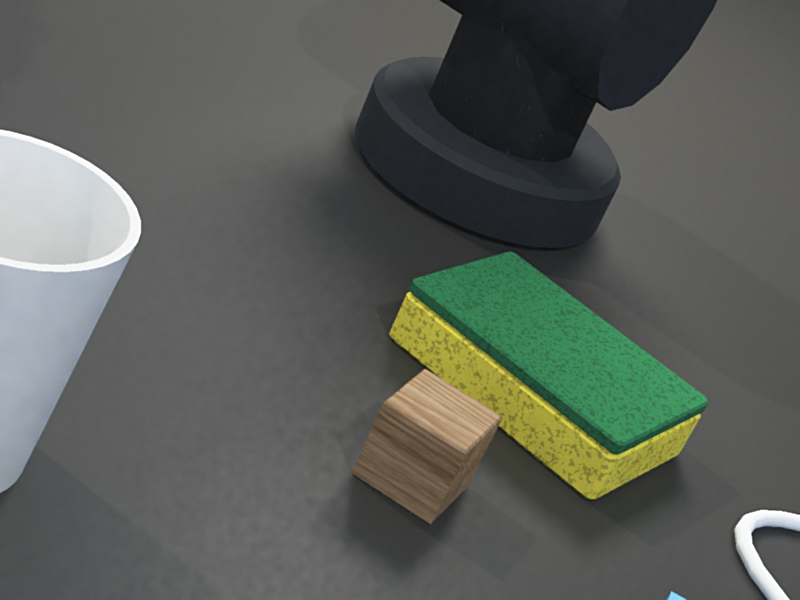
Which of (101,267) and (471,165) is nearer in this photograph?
(101,267)

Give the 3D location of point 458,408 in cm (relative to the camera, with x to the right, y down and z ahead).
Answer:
(2.1, 3.8, 56.2)

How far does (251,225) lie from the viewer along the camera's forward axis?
27.07 inches

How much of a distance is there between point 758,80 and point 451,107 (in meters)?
0.434

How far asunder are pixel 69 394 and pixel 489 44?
0.296 m

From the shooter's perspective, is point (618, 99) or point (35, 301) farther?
point (618, 99)

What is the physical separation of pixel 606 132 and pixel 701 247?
0.393 ft

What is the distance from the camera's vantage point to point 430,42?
95.3cm

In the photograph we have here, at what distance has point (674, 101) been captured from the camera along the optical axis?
102.7cm

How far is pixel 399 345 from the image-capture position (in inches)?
25.56

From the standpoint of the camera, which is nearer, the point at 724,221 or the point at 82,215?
the point at 82,215

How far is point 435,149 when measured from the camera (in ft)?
2.442

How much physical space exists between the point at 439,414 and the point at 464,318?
7.9cm

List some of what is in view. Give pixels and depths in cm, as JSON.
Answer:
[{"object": "cube", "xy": [426, 445], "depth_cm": 54.7}]

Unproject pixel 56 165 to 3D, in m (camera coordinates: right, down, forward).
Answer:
(-0.104, -0.041, 0.486)

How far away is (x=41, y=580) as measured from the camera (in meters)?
0.466

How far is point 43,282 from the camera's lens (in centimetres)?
43.1

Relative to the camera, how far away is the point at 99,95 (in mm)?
737
